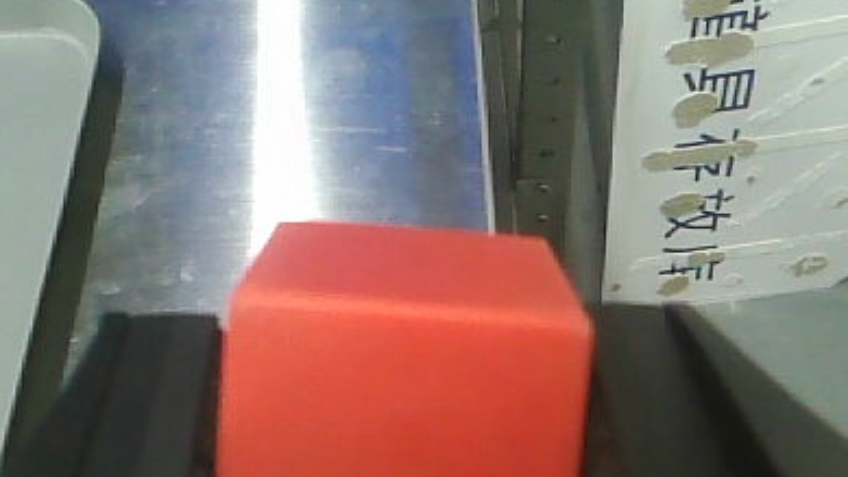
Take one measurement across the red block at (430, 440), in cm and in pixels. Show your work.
Actual size ≈ 3.2 cm
Edge pixels: (218, 428), (584, 449)
Size in the image = √((584 - 218)² + (449 - 428)²) = 367 px
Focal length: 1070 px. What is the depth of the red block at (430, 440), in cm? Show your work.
Distance from the camera = focal length · actual size / size in the image = 1070 · 3.2 / 367 = 9.3 cm
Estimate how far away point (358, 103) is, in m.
0.382
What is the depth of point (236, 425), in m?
0.093
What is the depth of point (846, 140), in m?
1.020
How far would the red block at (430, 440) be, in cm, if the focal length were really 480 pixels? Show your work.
Distance from the camera = focal length · actual size / size in the image = 480 · 3.2 / 367 = 4.2 cm
